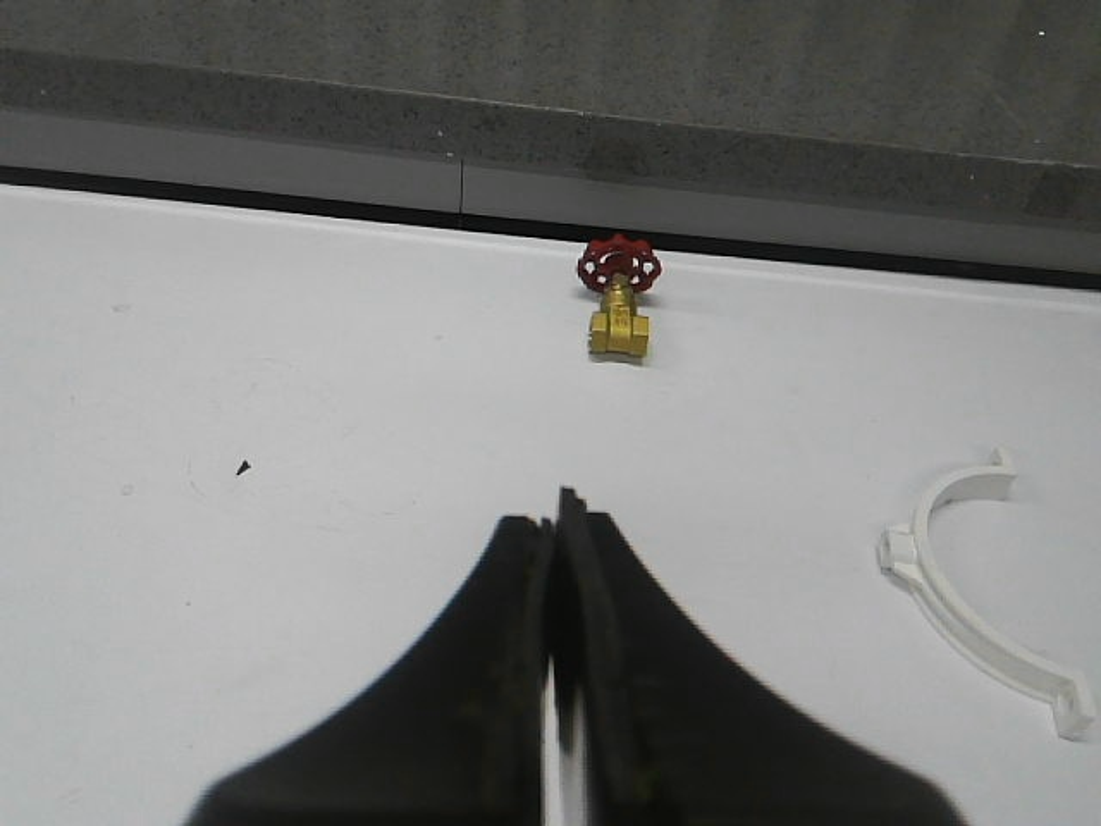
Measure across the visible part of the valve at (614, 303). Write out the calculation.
True size ~ 7.4 cm
Edge pixels: (610, 352), (622, 235)
Size in the image = sqrt((622 - 610)**2 + (352 - 235)**2) = 118 px
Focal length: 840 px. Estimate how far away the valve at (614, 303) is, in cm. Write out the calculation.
Depth = focal length * true size / size in the image = 840 * 7.4 / 118 = 52.7 cm
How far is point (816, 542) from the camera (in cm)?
41.8
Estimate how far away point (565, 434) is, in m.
0.457
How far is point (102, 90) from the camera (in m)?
0.533
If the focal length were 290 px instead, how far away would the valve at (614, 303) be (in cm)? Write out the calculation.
Depth = focal length * true size / size in the image = 290 * 7.4 / 118 = 18.2 cm
